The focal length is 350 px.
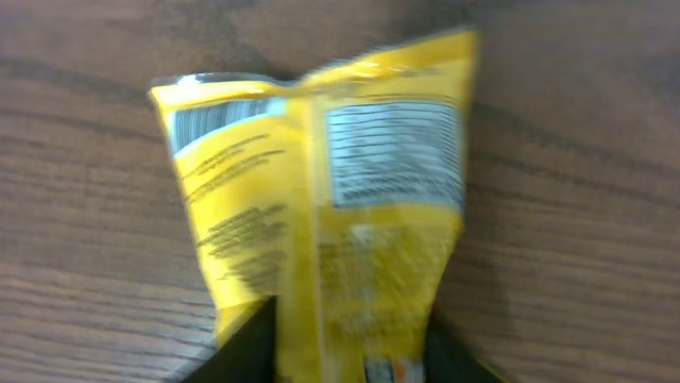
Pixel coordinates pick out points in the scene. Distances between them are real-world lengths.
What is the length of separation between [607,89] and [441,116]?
0.101 meters

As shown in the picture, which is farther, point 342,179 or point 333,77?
point 333,77

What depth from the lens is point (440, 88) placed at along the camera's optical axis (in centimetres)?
10.2

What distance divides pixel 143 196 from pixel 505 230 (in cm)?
14.7

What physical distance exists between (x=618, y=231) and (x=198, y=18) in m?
0.196

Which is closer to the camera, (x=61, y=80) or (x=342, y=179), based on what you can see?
(x=342, y=179)

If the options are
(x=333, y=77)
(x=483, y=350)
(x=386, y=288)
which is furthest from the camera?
(x=483, y=350)

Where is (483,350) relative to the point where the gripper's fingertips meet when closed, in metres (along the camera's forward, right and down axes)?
(0.038, 0.056, 0.028)

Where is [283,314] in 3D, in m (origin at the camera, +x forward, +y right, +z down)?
(0.082, -0.014, 0.029)

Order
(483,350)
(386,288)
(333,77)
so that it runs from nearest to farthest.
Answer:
(386,288), (333,77), (483,350)

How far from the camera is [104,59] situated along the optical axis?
145mm

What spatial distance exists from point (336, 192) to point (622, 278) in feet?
0.423

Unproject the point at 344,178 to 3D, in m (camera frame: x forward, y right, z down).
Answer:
(0.086, 0.000, -0.003)

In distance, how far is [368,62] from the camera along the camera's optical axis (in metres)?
0.112

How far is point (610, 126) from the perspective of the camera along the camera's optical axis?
0.143 meters

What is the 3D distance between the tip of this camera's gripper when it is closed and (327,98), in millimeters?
60

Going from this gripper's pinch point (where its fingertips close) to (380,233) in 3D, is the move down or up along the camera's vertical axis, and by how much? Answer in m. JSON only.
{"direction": "up", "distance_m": 0.024}

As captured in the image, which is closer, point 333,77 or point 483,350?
point 333,77

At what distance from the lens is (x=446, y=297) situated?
0.136m

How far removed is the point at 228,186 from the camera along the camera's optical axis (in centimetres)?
9.6

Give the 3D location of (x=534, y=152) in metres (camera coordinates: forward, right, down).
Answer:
(0.141, 0.079, -0.016)

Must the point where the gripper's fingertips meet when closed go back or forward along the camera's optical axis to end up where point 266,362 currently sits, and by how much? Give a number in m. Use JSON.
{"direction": "back", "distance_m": 0.023}

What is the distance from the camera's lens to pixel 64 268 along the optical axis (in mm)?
136

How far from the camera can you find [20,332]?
0.134m

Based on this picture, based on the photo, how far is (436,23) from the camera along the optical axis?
0.482 feet

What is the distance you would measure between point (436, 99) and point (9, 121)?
0.171 m

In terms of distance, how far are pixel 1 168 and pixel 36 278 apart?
0.048 m
